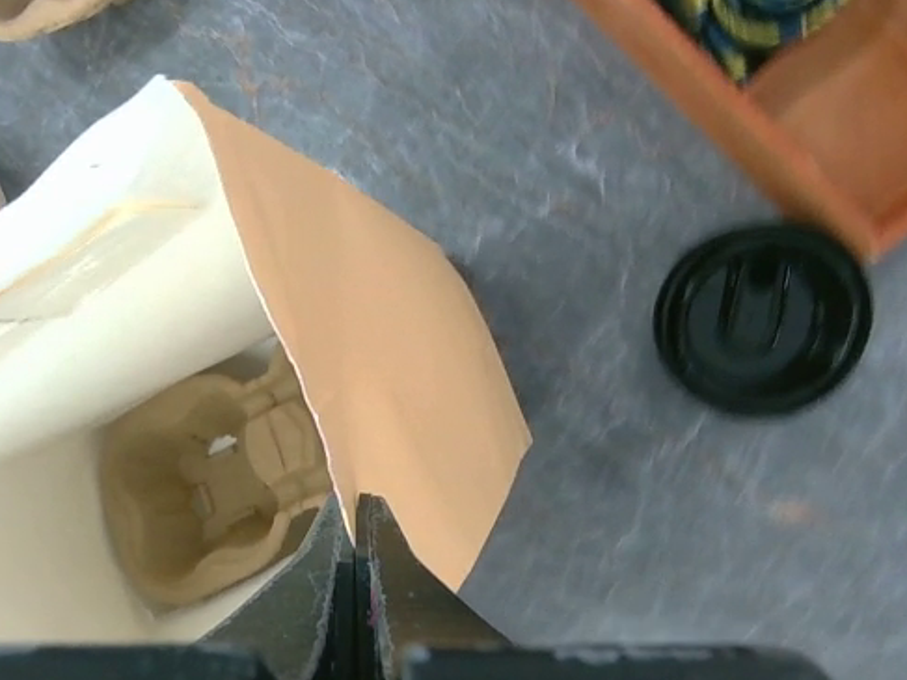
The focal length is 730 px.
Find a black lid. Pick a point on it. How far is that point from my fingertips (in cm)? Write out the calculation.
Where the fingertips would meet: at (357, 511), depth: about 14.9 cm
Black lid: at (766, 306), depth: about 33.8 cm
Forward = object depth - fingertip depth = 33.8 - 14.9 = 18.9 cm
Right of the fingertips: about 18.8 cm
Down from the fingertips: about -6.9 cm
Total distance = sqrt(forward^2 + right^2 + down^2) = sqrt(18.9^2 + 18.8^2 + (-6.9)^2) = 27.5 cm
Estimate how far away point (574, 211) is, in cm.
37.1
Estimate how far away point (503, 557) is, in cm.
39.7
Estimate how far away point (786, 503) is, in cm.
36.4
